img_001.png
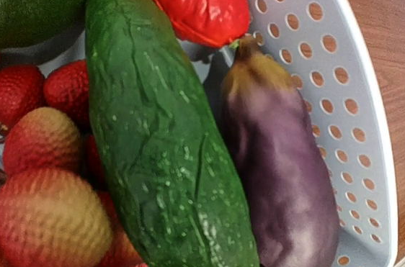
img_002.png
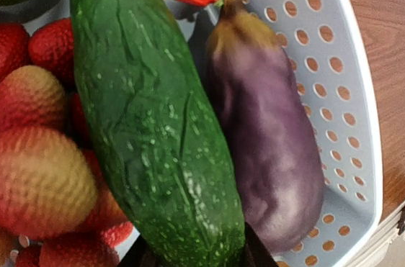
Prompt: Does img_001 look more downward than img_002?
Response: no

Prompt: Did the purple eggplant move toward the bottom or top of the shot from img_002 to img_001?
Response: bottom

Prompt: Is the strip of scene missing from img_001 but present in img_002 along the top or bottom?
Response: bottom

